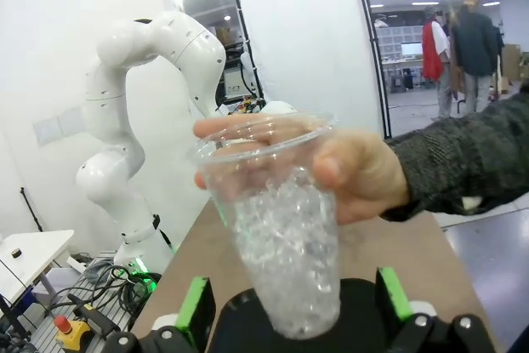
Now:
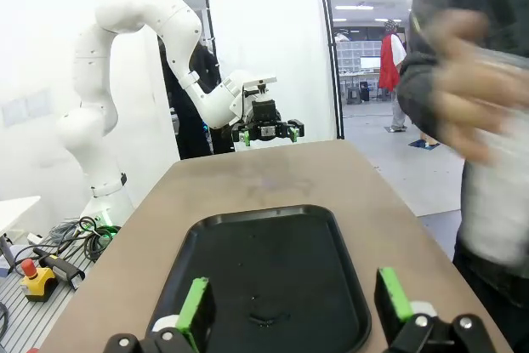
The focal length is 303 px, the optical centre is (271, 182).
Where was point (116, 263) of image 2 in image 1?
hidden
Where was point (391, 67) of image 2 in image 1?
[434, 56]
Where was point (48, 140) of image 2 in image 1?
[84, 157]
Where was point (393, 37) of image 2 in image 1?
[434, 24]
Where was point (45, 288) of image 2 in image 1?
[81, 343]
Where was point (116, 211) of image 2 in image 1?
[151, 256]
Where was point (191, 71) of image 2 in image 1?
[219, 105]
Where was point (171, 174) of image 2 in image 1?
[206, 216]
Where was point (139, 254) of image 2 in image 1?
hidden
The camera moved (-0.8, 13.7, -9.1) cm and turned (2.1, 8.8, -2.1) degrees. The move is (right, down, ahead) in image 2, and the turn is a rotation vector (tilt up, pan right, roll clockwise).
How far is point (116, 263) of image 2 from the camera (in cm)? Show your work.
In image 1: hidden, so can't triangulate
Depth by eye ≈ 48.2 cm
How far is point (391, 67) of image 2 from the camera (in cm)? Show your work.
In image 1: (434, 56)
Lens distortion: too large to triangulate
Depth by eye ≈ 424.9 cm
